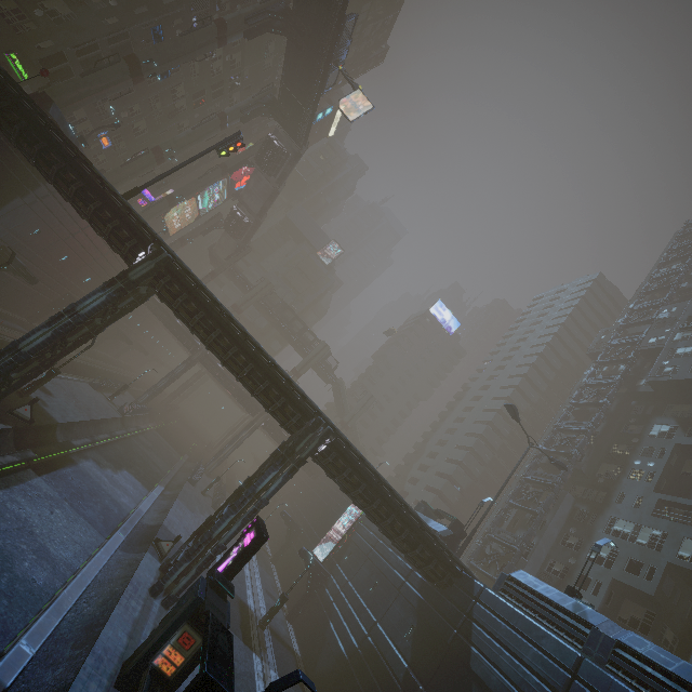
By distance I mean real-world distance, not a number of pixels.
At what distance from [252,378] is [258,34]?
35.7 m

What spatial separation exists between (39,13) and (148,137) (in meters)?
15.5

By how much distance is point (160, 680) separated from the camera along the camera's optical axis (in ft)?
39.4

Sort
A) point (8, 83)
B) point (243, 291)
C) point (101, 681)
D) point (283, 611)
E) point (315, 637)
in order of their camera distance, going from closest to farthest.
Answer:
point (101, 681) < point (8, 83) < point (315, 637) < point (283, 611) < point (243, 291)

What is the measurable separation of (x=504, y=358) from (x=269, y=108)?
6324cm

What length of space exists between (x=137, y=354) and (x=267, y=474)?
69.2 metres

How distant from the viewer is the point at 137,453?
3672 cm

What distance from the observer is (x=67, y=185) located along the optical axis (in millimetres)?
18719

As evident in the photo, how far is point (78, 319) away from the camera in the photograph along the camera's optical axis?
1792 centimetres

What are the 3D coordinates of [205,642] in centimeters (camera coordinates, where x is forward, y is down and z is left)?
(1012, 869, 410)

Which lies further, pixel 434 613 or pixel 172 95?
pixel 172 95

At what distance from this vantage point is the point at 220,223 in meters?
61.6

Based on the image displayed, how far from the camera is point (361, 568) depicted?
29.7 m

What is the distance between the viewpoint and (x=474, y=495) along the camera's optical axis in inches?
2211

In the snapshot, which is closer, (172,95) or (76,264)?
(76,264)

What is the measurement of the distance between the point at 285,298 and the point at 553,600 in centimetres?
7067

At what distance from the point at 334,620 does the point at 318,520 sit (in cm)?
1633

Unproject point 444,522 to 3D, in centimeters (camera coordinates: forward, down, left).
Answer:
(5391, 2754, -1541)

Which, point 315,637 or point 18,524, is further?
point 315,637

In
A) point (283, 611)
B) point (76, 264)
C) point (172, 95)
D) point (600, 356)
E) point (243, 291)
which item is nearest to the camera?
point (283, 611)

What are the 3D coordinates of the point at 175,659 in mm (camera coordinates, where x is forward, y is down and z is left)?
(12250, 11082, 6029)

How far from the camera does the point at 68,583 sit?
14.8 m

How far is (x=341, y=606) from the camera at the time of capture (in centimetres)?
2745
